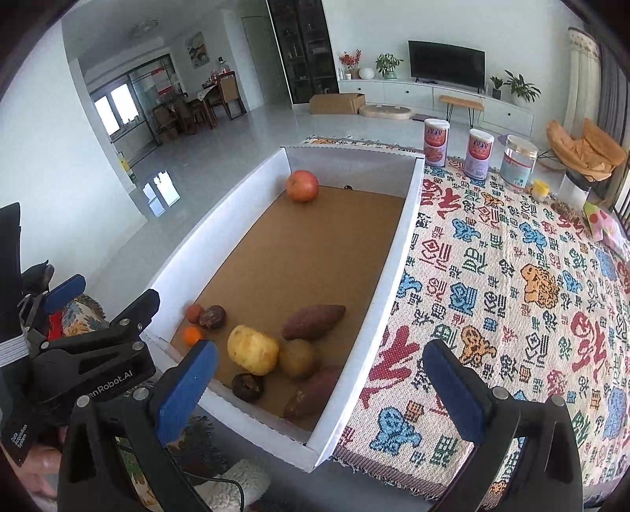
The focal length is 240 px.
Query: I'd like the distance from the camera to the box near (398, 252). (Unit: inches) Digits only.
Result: 10.0
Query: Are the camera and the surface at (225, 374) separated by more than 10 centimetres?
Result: yes
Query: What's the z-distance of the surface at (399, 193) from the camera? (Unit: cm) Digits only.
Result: 45.6
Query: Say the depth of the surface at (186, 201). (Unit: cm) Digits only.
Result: 184.3
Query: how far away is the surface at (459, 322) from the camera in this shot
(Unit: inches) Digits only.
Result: 11.4
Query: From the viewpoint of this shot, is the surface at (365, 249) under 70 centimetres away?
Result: yes
